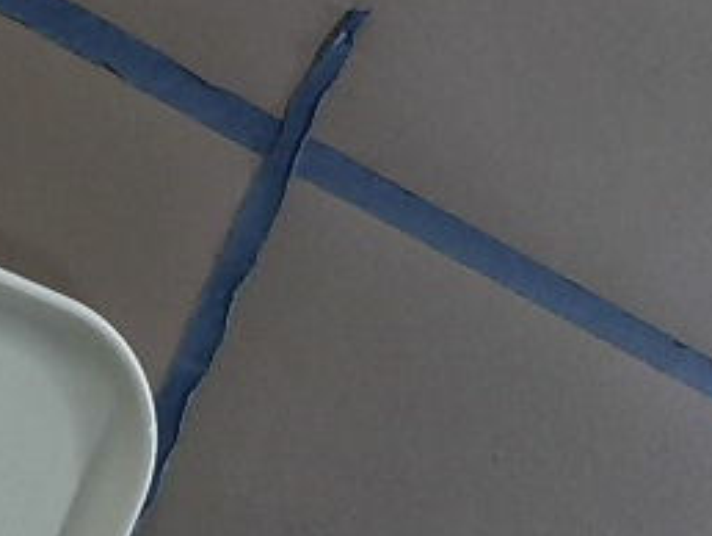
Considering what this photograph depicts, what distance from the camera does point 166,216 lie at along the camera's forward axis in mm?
291

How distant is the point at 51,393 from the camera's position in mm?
278

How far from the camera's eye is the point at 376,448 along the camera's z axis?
1.069ft

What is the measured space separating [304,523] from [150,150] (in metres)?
0.100

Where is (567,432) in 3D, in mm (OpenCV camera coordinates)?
(56, 44, 357)

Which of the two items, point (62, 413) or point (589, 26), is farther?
point (589, 26)

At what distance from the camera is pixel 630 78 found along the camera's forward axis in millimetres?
356

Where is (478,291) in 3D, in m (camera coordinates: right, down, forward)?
(0.031, 0.006, 0.337)

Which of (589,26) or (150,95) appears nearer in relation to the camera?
(150,95)

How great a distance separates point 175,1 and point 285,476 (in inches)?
4.58

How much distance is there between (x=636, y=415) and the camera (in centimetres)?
36.8

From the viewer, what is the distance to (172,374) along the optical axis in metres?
0.296

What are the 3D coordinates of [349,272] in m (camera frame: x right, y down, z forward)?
(-0.002, 0.001, 0.317)

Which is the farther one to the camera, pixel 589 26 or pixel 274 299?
pixel 589 26

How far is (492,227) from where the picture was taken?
1.107 feet

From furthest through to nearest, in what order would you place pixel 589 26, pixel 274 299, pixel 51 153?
pixel 589 26, pixel 274 299, pixel 51 153

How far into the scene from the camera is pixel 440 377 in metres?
0.334

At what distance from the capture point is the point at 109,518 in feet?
0.930

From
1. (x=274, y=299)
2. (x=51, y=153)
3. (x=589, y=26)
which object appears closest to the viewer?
(x=51, y=153)

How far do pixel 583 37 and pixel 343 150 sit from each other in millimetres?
80

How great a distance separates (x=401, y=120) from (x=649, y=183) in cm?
8.3

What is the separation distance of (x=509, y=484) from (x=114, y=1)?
0.164 metres

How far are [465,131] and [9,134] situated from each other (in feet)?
0.389
